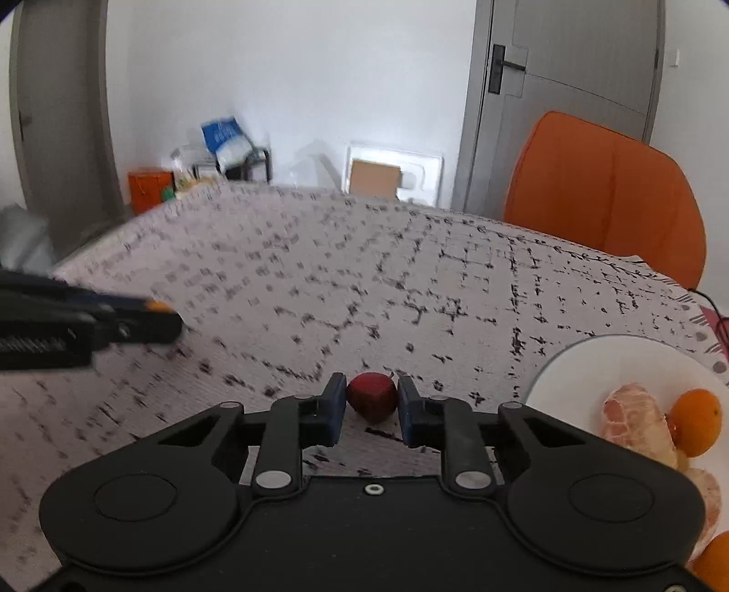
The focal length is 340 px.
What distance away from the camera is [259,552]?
38 millimetres

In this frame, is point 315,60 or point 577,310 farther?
point 315,60

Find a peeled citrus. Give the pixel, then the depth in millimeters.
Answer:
(638, 426), 125 millimeters

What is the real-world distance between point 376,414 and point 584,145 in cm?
62.6

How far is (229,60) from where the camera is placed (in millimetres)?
1428

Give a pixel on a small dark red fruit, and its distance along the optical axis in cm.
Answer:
(372,397), 15.1 cm

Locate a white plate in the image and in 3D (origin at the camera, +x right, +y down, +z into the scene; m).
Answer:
(592, 364), at (0.121, 0.035, 0.158)

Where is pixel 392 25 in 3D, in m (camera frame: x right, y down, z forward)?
(0.083, -1.240, 1.160)

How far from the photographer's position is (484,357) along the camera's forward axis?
0.20 m

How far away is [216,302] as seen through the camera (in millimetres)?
225

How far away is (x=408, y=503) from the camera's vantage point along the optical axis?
5.2 cm

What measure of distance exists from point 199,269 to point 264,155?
167.9 centimetres

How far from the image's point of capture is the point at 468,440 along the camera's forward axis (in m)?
0.07

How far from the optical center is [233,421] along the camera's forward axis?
0.260 feet

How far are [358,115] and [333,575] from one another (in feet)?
5.62

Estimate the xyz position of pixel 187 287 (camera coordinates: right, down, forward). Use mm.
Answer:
(-146, -10, 238)

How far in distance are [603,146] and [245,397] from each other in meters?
0.71

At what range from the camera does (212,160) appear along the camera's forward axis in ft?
5.46

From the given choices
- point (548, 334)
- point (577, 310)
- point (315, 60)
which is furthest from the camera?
point (315, 60)

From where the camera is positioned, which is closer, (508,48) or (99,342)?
(99,342)
